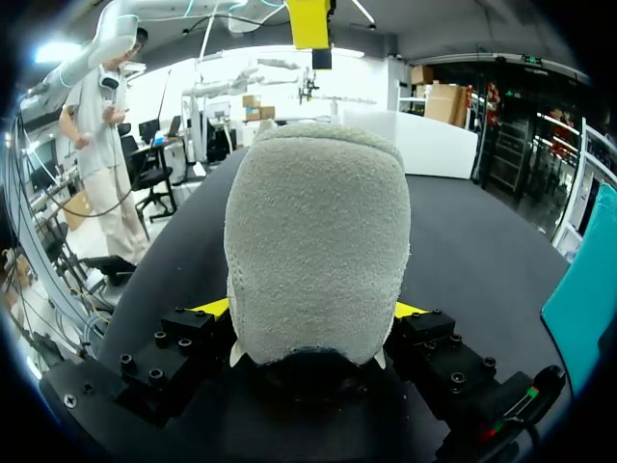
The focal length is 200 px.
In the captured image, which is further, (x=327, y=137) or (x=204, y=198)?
(x=204, y=198)

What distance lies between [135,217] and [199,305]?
58.68 inches

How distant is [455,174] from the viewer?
44.4cm

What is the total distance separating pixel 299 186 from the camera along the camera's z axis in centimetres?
5.7

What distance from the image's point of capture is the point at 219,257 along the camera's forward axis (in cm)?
18.0

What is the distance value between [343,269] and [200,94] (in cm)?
203.3

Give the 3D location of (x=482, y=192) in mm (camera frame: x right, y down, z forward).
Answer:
(458, -91, 388)

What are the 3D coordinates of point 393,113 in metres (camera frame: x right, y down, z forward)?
(0.180, -0.240, 0.357)

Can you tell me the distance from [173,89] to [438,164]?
16.809 ft

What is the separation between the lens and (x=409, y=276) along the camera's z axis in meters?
0.161

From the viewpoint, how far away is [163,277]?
5.94 inches

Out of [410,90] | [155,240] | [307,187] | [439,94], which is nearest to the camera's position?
[307,187]

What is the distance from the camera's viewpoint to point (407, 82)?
369.2 centimetres

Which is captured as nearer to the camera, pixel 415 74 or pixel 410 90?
pixel 415 74

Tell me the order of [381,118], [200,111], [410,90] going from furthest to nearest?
[410,90] > [200,111] > [381,118]

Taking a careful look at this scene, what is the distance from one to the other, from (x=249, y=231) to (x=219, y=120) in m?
4.814

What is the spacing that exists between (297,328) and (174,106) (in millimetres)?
5148

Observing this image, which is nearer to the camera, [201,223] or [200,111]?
[201,223]

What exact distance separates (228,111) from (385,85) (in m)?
3.643

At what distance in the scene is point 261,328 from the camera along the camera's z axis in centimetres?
6.2

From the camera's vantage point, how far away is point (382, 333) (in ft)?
0.208

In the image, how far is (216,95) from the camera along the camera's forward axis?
147.4 cm

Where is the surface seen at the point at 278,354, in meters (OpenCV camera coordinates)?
(-0.011, 0.045, 0.061)
